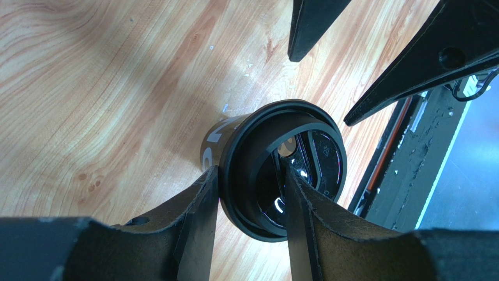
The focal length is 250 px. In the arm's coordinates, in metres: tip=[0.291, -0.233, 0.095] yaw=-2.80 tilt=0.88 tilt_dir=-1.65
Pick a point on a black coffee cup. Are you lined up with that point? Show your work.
Black coffee cup: pixel (252, 141)
Going straight down, the gripper lands at: (251, 175)
Offset right in the picture ≈ -0.004 m
Offset up in the picture ≈ 0.021 m
Picture right, in the arm's axes = (cos(yaw), sin(yaw)) = (cos(-2.80), sin(-2.80)) = (-0.942, -0.335)
Picture up, in the arm's axes = (-sin(yaw), cos(yaw)) = (0.335, -0.942)
Move = offset right * picture right + offset up * picture up = -0.004 * (-0.942, -0.335) + 0.021 * (0.335, -0.942) = (0.011, -0.018) m
Goal = tip + move = (0.291, -0.233) + (0.011, -0.018) = (0.302, -0.251) m
Distance to move = sqrt(0.011^2 + (-0.018)^2) = 0.021 m
Lined up (within 0.02 m)? 0.021 >= 0.02, so no
